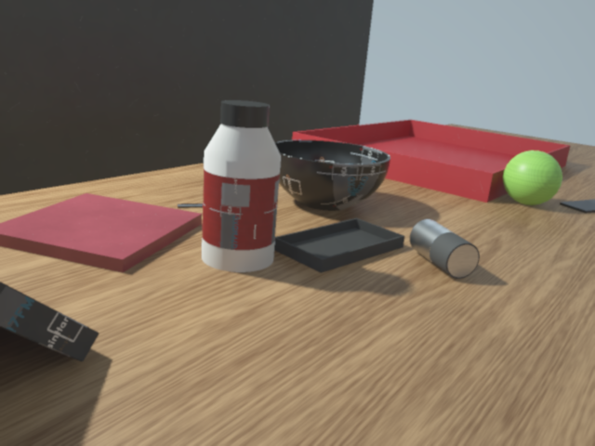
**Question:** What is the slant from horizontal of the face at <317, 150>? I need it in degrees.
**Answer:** 82

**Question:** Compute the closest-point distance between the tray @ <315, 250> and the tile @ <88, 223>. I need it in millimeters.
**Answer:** 68

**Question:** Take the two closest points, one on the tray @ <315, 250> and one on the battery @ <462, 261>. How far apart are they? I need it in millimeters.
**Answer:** 8

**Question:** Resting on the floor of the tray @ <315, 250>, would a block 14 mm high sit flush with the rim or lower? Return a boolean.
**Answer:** False

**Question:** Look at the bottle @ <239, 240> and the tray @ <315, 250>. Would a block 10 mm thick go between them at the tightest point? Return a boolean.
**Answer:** False

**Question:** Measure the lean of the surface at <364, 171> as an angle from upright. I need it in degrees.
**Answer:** 4

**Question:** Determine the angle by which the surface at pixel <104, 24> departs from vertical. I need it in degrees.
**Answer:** 0

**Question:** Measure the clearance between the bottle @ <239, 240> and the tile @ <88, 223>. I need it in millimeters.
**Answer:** 28

